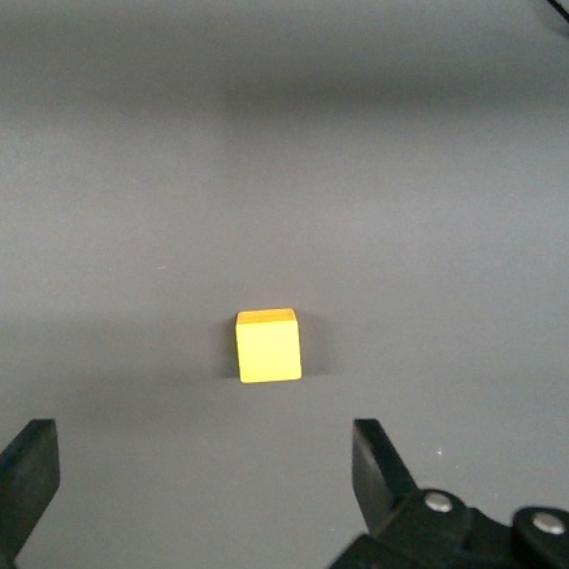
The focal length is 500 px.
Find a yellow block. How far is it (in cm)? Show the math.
Location: (266, 331)
Edges: (238, 347), (298, 343)
Apparent span = √((298 - 238)² + (347 - 343)²) = 60 px
Physical span ≈ 4.9 cm
Distance = focal length × physical span / apparent span = 500 × 4.9 / 60 = 40.8 cm
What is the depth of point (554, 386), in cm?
45.3
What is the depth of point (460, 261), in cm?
44.5
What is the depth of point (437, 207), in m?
0.441
